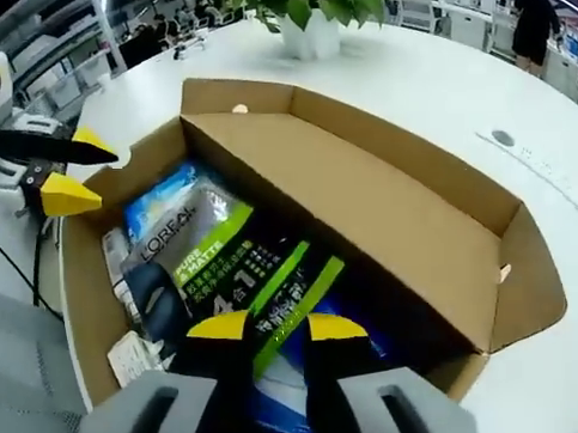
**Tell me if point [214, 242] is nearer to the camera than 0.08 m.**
No.

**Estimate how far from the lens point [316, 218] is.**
Around 12.1 cm.

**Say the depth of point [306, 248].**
It's roughly 13.3 cm from the lens.

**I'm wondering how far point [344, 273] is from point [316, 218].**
I'd say 3.2 cm.

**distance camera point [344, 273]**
12.5 cm or so.

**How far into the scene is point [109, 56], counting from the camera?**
Approximately 144.1 cm.

